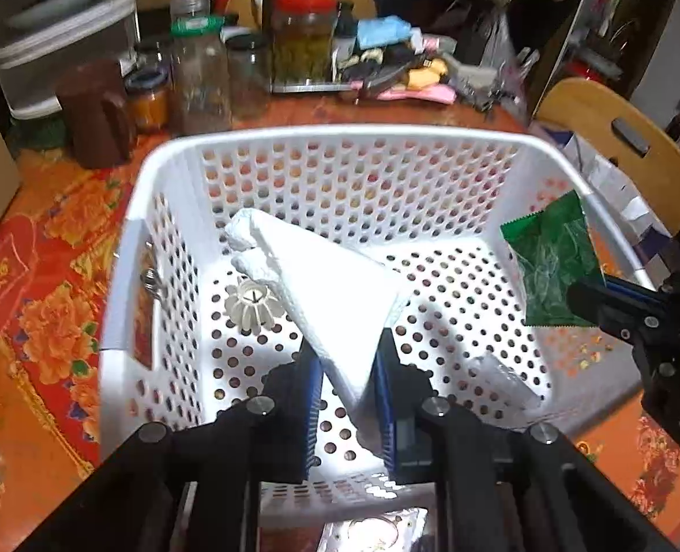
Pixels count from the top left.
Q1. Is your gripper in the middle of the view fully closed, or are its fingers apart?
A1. Its fingers are apart, with white material between them.

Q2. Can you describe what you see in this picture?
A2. Black gripper fingers are at a white perforated basket holding a folded white item and a few small objects, with a green packet by another gripper on the right and jars on a floral orange tablecloth behind.

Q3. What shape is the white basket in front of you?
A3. Roughly rectangular with rounded corners

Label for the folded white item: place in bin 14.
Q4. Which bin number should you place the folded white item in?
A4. It should go in bin 14.

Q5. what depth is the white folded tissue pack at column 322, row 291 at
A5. approximately 11.0 cm

